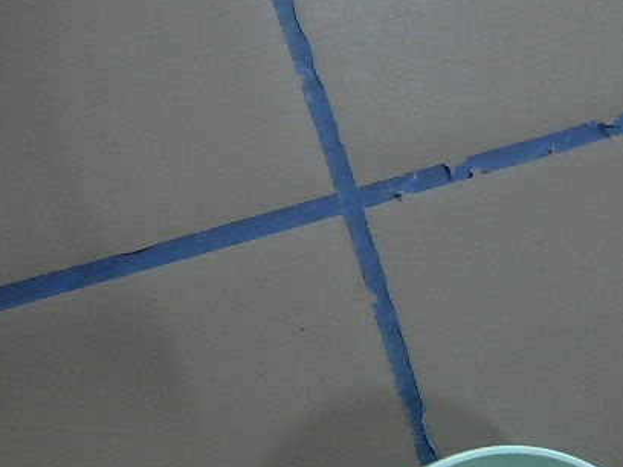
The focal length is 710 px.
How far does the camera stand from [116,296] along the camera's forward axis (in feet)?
1.000

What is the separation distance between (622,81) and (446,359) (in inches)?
6.31

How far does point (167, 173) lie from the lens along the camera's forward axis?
0.316 metres

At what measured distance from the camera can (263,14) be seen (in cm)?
33.2

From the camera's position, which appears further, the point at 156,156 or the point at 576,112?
the point at 576,112

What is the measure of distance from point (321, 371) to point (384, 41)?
155 millimetres

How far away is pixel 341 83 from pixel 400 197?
59 millimetres

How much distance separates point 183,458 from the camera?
0.971ft

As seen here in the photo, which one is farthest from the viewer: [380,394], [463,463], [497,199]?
[497,199]

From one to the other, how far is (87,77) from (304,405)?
17.2cm

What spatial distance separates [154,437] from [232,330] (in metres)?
0.055

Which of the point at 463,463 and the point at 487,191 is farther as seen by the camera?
the point at 487,191

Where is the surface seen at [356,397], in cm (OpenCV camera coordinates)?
(2.0, 7.2, 30.7)

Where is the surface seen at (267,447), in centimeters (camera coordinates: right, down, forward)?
(-1.9, 9.2, 30.0)

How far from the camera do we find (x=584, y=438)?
312mm

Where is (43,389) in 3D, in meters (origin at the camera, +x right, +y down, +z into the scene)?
(-0.112, 0.065, 0.296)

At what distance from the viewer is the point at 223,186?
0.317m

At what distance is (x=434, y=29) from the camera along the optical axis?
0.339 meters

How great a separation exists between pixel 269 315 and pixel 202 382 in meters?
0.041

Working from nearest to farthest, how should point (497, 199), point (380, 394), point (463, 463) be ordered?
1. point (463, 463)
2. point (380, 394)
3. point (497, 199)

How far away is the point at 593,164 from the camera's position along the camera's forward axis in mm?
335

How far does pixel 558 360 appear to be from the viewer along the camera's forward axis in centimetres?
31.8
